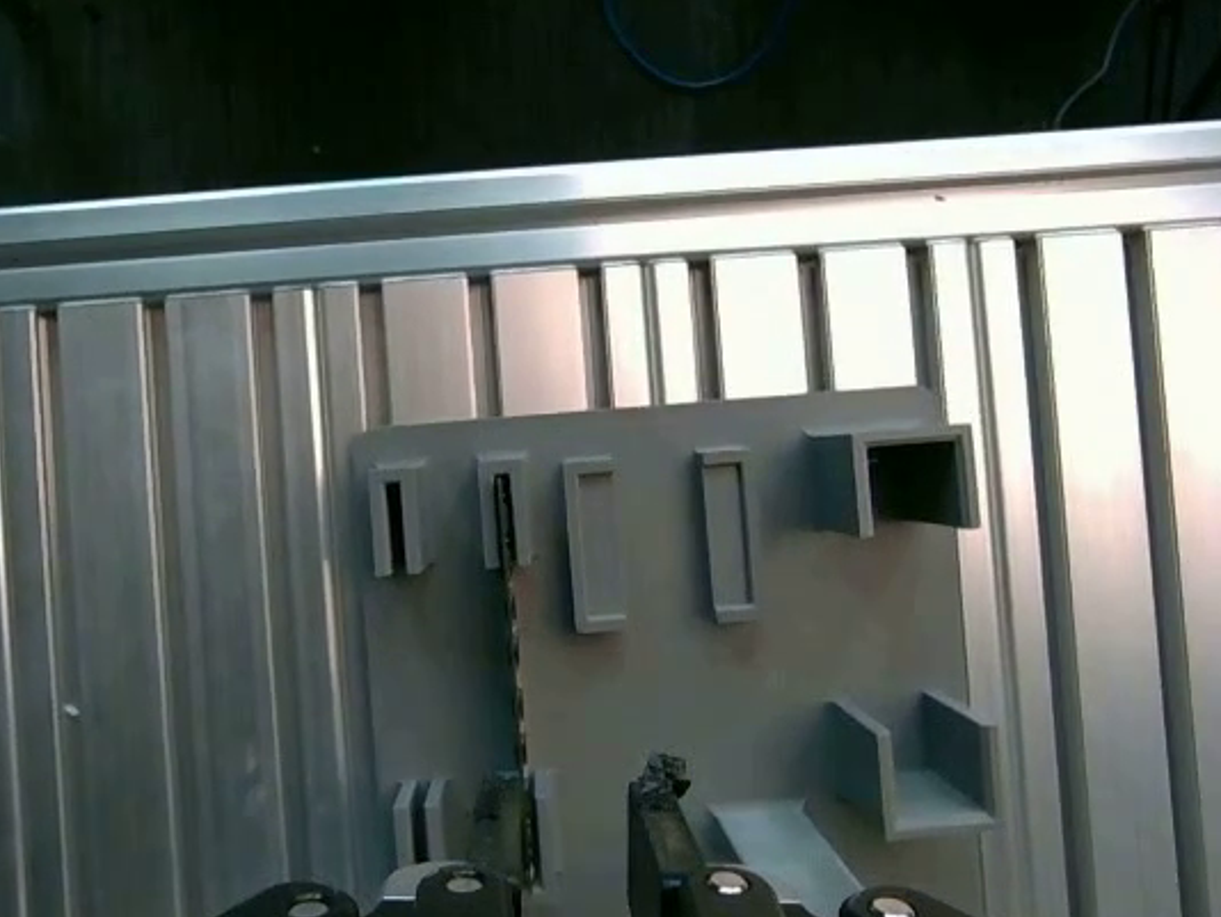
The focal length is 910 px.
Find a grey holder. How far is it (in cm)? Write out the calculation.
Pixel: (931, 796)
Edge pixels: (834, 774), (995, 757)
Span in the image = √((995 − 834)² + (774 − 757)²) = 162 px
True span ≈ 5.2 cm
Depth = focal length × true span / span in the image = 910 × 5.2 / 162 = 29.2 cm
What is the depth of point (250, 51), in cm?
113.3
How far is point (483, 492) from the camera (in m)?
0.30
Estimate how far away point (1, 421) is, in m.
0.33
